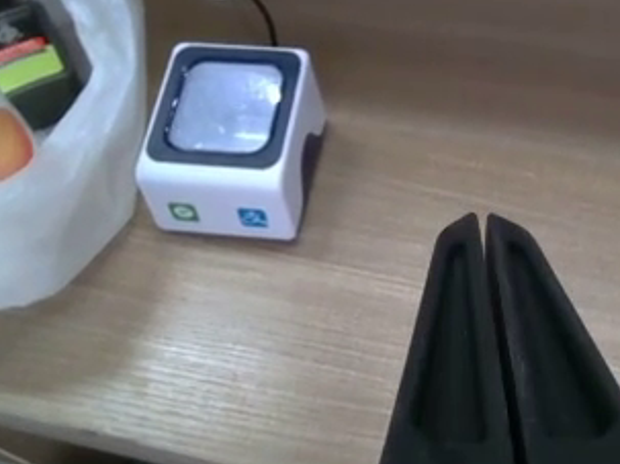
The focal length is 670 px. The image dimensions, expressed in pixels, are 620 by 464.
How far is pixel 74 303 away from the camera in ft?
1.52

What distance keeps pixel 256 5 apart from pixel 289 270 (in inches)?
10.87

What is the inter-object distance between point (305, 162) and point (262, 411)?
173mm

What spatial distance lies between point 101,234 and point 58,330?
0.07m

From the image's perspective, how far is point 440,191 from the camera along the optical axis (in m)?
0.48

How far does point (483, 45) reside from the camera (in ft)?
1.81

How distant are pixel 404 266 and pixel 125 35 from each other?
0.799 ft

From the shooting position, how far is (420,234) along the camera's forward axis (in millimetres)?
459

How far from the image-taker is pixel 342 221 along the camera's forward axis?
18.69 inches

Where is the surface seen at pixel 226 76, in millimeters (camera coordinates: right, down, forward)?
(-53, -104, 471)

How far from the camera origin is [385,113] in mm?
525

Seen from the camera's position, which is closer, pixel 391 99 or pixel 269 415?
pixel 269 415

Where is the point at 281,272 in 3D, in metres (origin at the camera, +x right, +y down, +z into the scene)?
(-0.017, 0.028, 0.459)

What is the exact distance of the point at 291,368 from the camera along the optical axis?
42.0 cm

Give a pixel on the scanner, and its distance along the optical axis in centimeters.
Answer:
(232, 137), 44.7 centimeters

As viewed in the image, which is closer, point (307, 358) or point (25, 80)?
point (307, 358)

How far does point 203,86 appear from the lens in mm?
470
